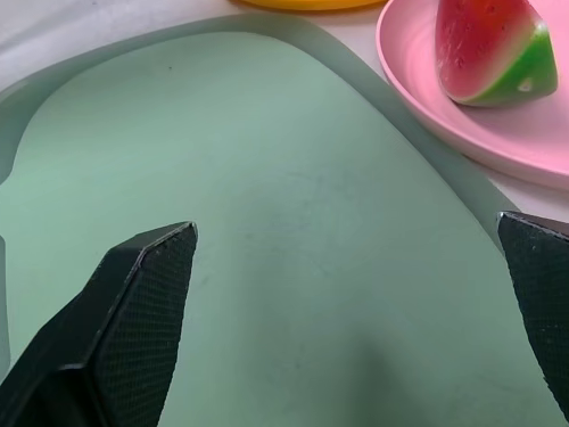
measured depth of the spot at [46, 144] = 240 mm
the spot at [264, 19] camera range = 301 mm
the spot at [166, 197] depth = 208 mm
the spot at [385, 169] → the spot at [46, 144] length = 176 mm
